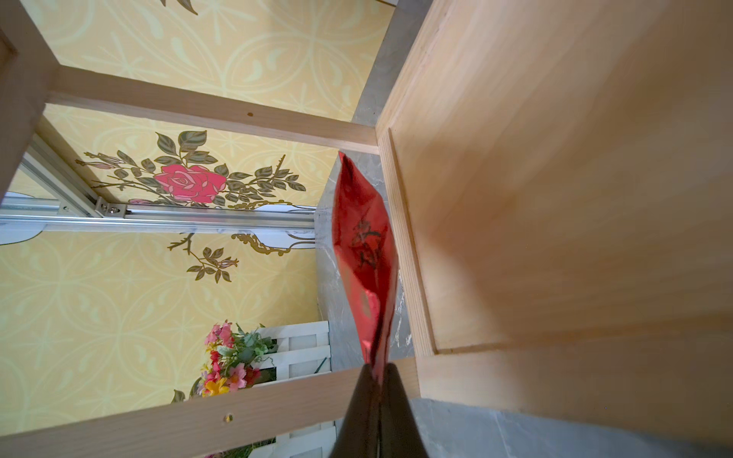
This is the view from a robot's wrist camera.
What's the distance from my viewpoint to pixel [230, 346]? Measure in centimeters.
38.6

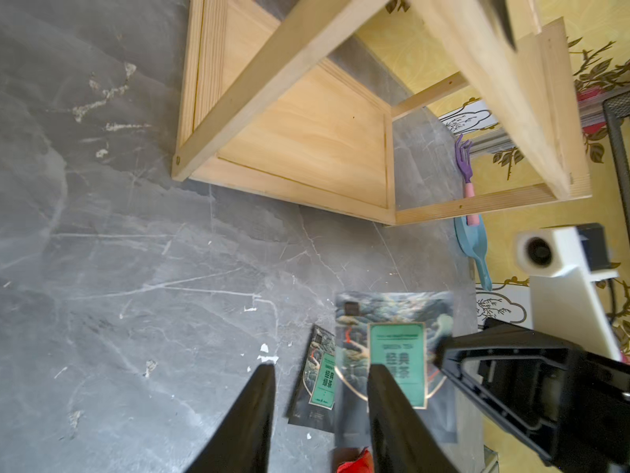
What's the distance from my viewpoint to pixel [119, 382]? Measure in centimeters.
18.5

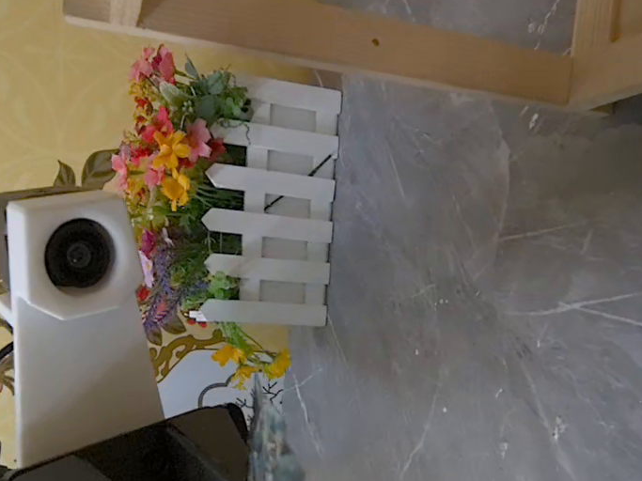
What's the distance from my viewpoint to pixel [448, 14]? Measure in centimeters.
45.2

